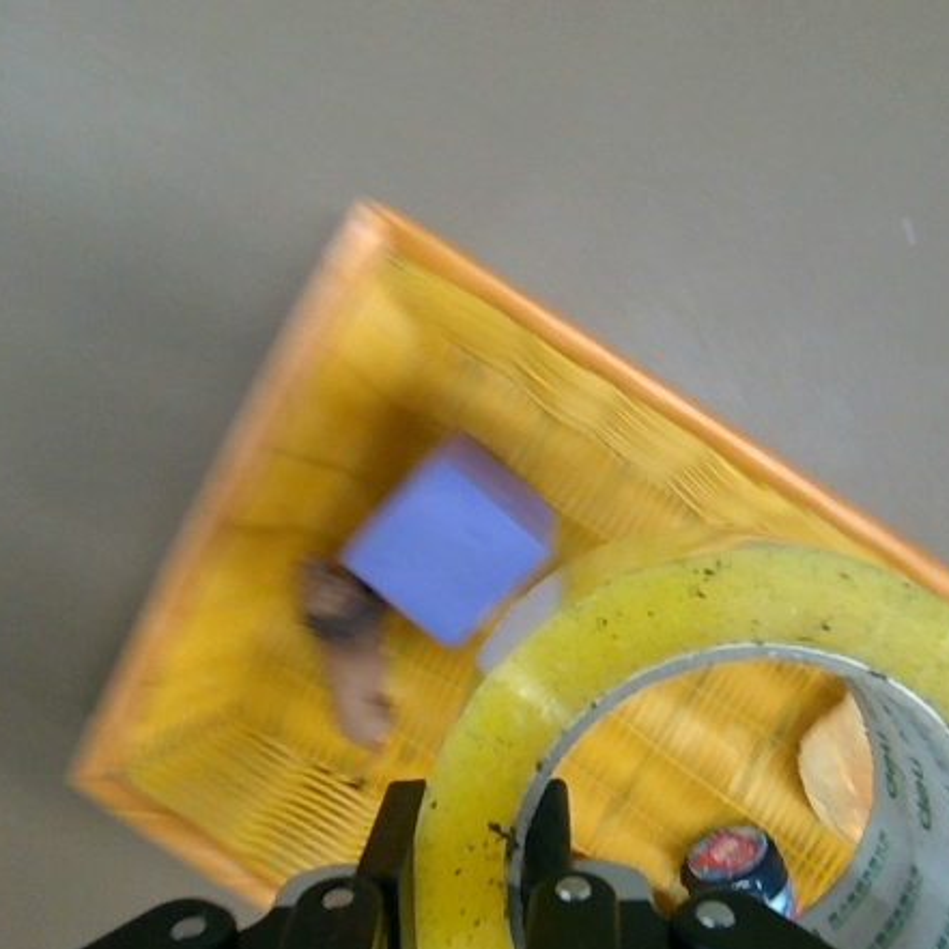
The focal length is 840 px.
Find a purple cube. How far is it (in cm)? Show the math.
Pixel: (457, 539)
Opposite edges: (396, 608), (513, 475)
Span in the image = sqrt((513 - 396)^2 + (608 - 475)^2) = 177 px
True span: about 7.5 cm
Depth = focal length * true span / span in the image = 840 * 7.5 / 177 = 35.6 cm
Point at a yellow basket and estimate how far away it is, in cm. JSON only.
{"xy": [214, 747], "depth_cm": 39.3}
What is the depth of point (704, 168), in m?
0.35
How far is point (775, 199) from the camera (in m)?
0.35
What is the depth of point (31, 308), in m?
0.37
